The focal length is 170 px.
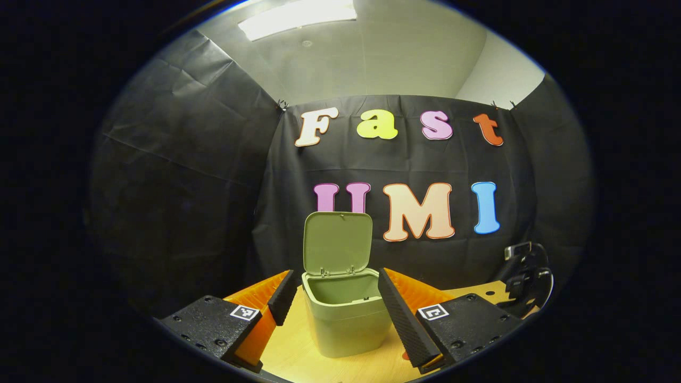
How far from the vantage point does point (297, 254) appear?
35.27 inches

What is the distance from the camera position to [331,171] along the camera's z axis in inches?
34.52

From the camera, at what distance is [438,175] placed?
0.721m

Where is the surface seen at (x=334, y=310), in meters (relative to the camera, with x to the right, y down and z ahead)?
(-0.010, 0.229, 0.233)

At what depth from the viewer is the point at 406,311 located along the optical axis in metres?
0.069

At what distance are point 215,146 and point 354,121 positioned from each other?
2.481ft

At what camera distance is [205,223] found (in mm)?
515

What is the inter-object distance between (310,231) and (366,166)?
0.547 m

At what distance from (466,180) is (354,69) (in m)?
2.051

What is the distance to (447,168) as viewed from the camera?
0.713 m

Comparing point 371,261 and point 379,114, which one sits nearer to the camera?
point 371,261

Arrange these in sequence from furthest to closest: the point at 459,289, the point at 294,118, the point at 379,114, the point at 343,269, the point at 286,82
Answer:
the point at 286,82, the point at 294,118, the point at 379,114, the point at 459,289, the point at 343,269

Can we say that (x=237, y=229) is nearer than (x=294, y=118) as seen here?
Yes

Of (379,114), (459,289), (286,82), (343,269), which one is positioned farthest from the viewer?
(286,82)

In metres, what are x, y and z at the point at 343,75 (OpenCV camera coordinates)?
(0.050, -1.822, 1.752)

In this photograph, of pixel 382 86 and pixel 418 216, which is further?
pixel 382 86

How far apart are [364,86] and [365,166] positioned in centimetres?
197.7

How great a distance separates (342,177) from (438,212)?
507 mm

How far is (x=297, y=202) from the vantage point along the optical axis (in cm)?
91.9

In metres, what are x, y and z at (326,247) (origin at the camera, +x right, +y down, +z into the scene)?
(-0.035, 0.151, 0.412)

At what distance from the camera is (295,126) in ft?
3.329

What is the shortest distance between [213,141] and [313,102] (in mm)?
781

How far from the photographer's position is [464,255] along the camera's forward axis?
2.001 feet
